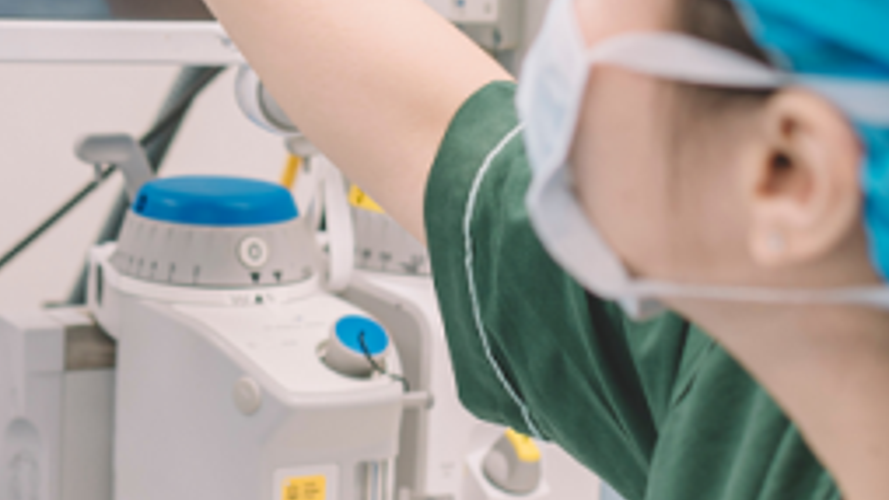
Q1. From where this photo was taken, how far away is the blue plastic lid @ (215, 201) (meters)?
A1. ~1.392 m

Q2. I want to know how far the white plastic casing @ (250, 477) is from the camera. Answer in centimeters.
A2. ~133.4 cm

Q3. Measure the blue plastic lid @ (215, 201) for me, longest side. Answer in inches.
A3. ~3.1 in

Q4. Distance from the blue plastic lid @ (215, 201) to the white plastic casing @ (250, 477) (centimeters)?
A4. ~14.0 cm

